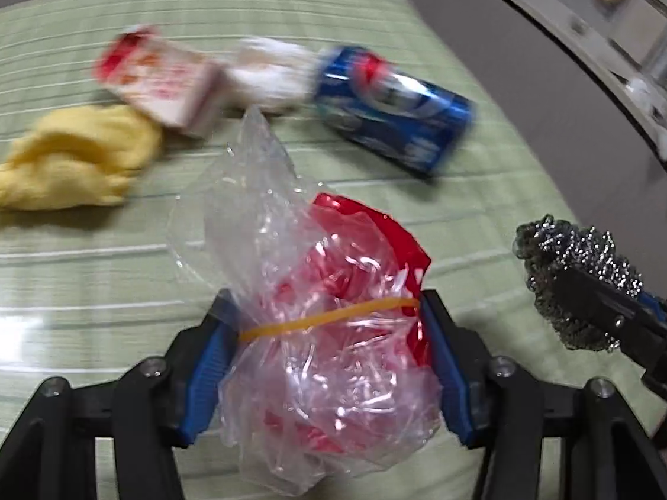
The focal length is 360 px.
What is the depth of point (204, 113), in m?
0.23
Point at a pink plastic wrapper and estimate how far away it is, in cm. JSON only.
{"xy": [344, 395], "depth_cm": 7.8}
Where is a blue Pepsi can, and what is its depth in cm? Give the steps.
Pixel: (396, 115)
Opposite edges: (320, 75), (457, 143)
Span in the image = √((457 − 320)² + (143 − 75)²) = 153 px
Real span ≈ 10.4 cm
Depth = focal length × real span ÷ span in the image = 360 × 10.4 ÷ 153 = 24.5 cm
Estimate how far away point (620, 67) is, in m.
1.15
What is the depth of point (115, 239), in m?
0.18
